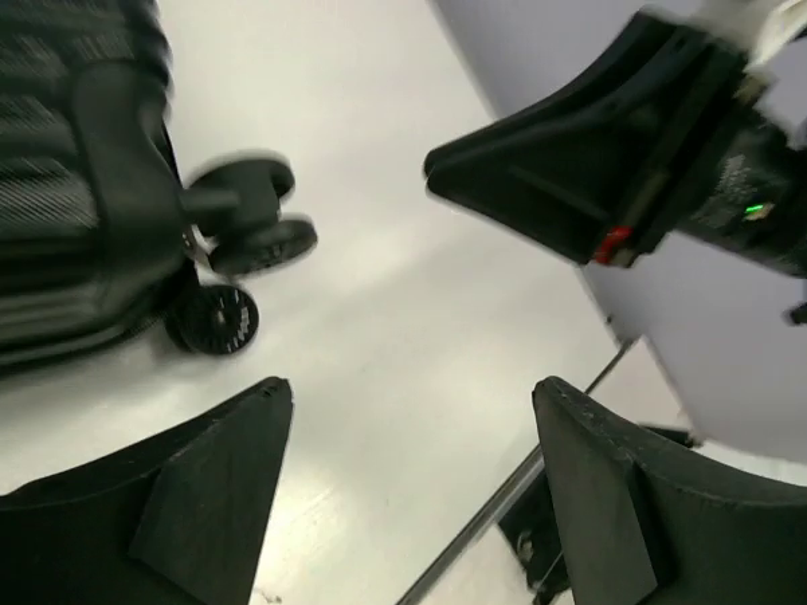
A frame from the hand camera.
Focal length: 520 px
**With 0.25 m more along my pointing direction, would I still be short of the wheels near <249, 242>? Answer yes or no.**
No

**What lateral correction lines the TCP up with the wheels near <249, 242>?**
0.082 m left

